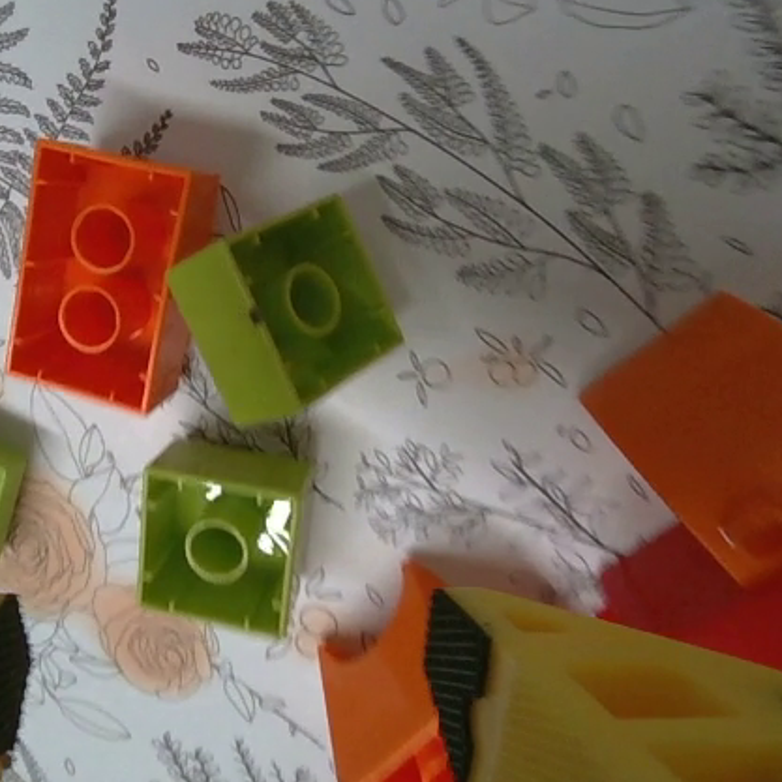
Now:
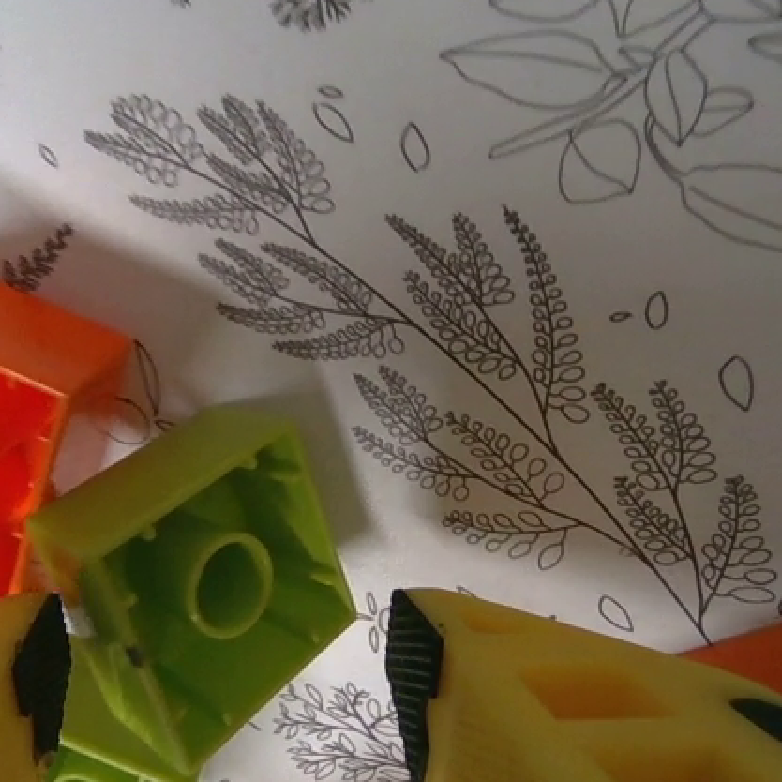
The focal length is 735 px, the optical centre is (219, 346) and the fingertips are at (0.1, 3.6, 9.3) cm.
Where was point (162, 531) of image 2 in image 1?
[263, 245]
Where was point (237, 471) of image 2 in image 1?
[306, 220]
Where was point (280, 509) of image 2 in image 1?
[340, 266]
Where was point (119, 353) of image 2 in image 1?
[211, 192]
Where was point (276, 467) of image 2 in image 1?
[332, 231]
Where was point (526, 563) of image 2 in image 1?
[520, 297]
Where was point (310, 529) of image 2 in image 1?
[363, 281]
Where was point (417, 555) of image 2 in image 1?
[443, 309]
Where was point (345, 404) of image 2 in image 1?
[373, 199]
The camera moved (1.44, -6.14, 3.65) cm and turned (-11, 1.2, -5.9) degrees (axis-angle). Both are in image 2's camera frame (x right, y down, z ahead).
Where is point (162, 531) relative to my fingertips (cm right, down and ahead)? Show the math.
In image 1: (263, 245)
Lens distortion: small
With the camera's turn undone = (263, 245) rotated by (11, -1.2, 5.9) degrees = (267, 101)
Parallax in y = 101 - 531 = -430 px
Pixels from centre = 101 - 346 = -245 px
Depth = (focal length * move down - pixels from centre * move ahead) / parallax = (735 * (-6.14) - (-245) * 3.65) / (-430) = (-4512.9 - (-894.25)) / (-430) = -3618.65 / (-430) = 8.4 cm
Right of the camera = (x - centre x) * depth / focal length = (162 - 219) * 8.4 / 735 = -0.7 cm
Down from the camera = (y - centre y) * depth / focal length = (531 - 346) * 8.4 / 735 = 2.1 cm
From the fingertips = (right, down, depth) - fingertips = (-0.7, 2.1, 8.4) - (0.1, 3.6, 9.3) = (-0.8, -1.5, -0.9) cm
Between the fingers? maybe
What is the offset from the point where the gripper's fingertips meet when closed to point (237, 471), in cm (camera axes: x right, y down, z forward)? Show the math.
In image 1: (306, 220)
Lens distortion: small
With the camera's turn undone = (306, 220) rotated by (11, -1.2, 5.9) degrees = (315, 78)
Parallax in y = 78 - 471 = -393 px
Pixels from centre = 78 - 346 = -268 px
Depth = (focal length * move down - pixels from centre * move ahead) / parallax = (735 * (-6.14) - (-268) * 3.65) / (-393) = (-4512.9 - (-978.2)) / (-393) = -3534.7 / (-393) = 9.0 cm
Right of the camera = (x - centre x) * depth / focal length = (237 - 219) * 9.0 / 735 = 0.2 cm
Down from the camera = (y - centre y) * depth / focal length = (471 - 346) * 9.0 / 735 = 1.5 cm
From the fingertips = (right, down, depth) - fingertips = (0.2, 1.5, 9.0) - (0.1, 3.6, 9.3) = (0.1, -2.1, -0.3) cm
Between the fingers? no
